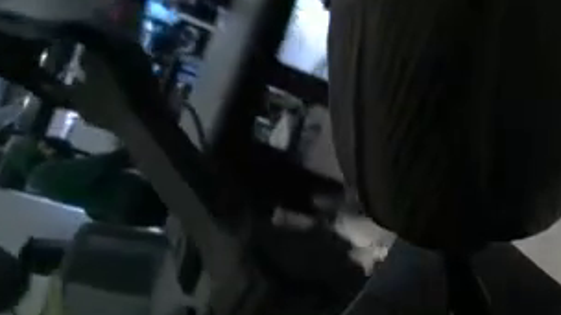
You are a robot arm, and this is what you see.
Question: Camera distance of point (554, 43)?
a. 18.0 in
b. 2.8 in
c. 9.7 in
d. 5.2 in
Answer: b. 2.8 in

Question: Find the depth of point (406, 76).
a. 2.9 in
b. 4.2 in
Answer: a. 2.9 in

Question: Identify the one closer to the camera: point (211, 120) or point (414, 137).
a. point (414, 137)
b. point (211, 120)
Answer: a. point (414, 137)

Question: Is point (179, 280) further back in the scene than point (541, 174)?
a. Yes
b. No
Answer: a. Yes

